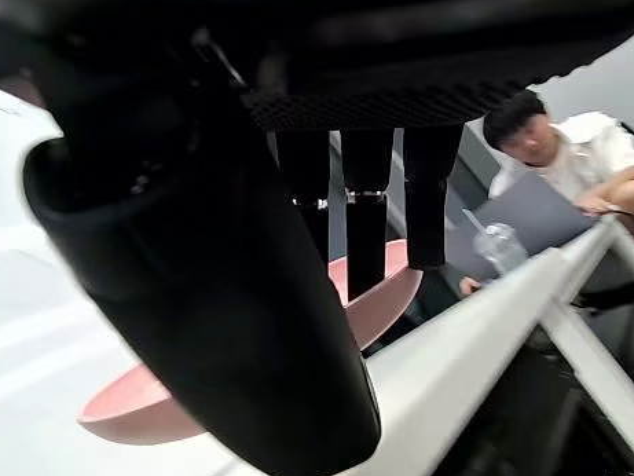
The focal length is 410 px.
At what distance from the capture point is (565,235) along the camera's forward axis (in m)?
1.01

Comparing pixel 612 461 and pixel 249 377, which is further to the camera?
pixel 612 461

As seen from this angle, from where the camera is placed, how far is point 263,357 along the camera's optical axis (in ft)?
0.21

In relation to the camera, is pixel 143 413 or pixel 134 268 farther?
pixel 143 413

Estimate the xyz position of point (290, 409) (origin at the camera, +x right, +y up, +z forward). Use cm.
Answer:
(-0.5, -3.0, 7.1)

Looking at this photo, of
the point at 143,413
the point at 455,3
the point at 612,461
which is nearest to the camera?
the point at 455,3

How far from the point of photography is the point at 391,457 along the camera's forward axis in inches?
10.20

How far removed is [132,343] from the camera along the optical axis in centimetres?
6.2

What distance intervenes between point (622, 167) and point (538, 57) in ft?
5.40

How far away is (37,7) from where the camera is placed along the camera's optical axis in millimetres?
44

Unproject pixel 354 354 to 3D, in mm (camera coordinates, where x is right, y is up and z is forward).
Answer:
(7, -22, 77)

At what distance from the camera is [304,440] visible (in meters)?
0.08

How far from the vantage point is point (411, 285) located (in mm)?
175

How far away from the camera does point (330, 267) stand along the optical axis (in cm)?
26.7

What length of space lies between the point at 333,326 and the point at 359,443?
0.03 metres

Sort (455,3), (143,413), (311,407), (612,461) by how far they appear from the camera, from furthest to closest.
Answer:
(612,461), (143,413), (311,407), (455,3)

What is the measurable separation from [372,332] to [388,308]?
12mm

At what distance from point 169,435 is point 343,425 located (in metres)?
0.10

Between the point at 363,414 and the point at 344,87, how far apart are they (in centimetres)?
6.2

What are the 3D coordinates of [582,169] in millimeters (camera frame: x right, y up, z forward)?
(927, 237, 1393)

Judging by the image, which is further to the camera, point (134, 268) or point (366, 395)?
point (366, 395)

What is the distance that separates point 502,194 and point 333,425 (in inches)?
41.93

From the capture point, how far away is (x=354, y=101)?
0.243 feet
